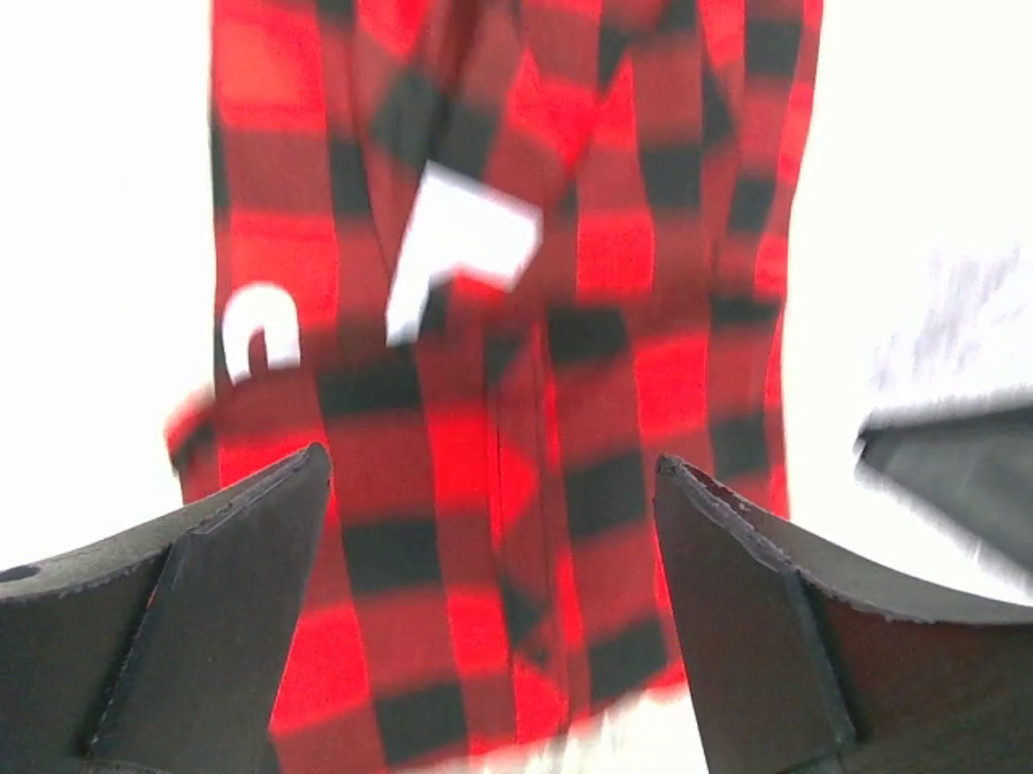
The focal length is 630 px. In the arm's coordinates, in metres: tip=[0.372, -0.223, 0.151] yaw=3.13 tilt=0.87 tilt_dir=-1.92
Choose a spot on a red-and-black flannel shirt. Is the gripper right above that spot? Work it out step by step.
Red-and-black flannel shirt: at (486, 605)
Where the gripper would land: (402, 414)
Gap right in the picture ≈ 0.035 m
Gap up in the picture ≈ -0.083 m
Picture right, in the arm's axes = (cos(yaw), sin(yaw)) = (cos(3.13), sin(3.13)) = (-1.000, 0.012)
Picture up, in the arm's axes = (-sin(yaw), cos(yaw)) = (-0.012, -1.000)
Move = gap right * picture right + gap up * picture up = 0.035 * (-1.000, 0.012) + (-0.083) * (-0.012, -1.000) = (-0.034, 0.083) m
New position = tip + move = (0.372, -0.223) + (-0.034, 0.083) = (0.338, -0.140) m
Length of the move = sqrt((-0.034)^2 + 0.083^2) = 0.090 m
Lined up (within 0.02 m)? 0.090 >= 0.02, so no
